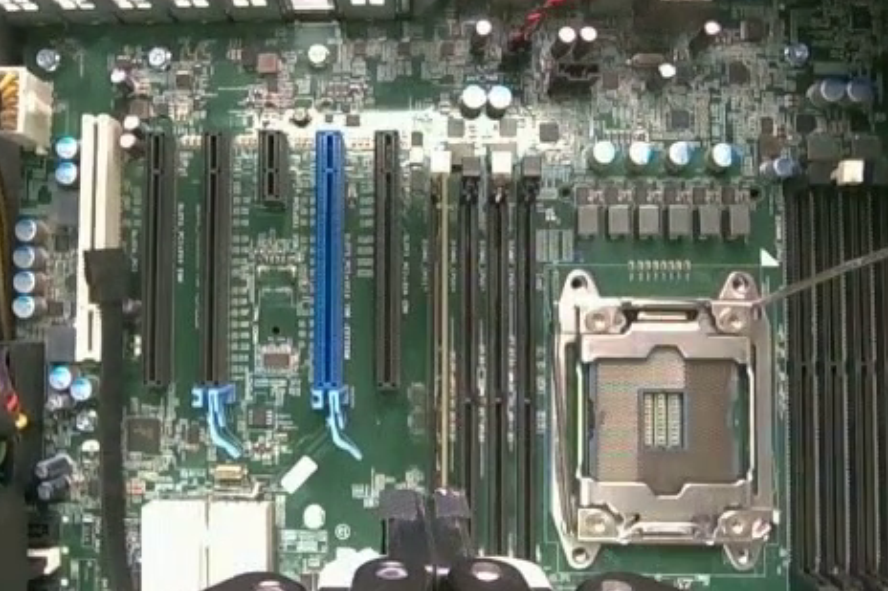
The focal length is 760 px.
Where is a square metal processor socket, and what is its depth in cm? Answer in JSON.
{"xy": [666, 415], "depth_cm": 26.2}
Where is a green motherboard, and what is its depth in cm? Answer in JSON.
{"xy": [408, 102], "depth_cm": 27.2}
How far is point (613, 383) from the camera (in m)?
0.261
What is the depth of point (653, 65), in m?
0.269
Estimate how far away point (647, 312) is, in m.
0.262
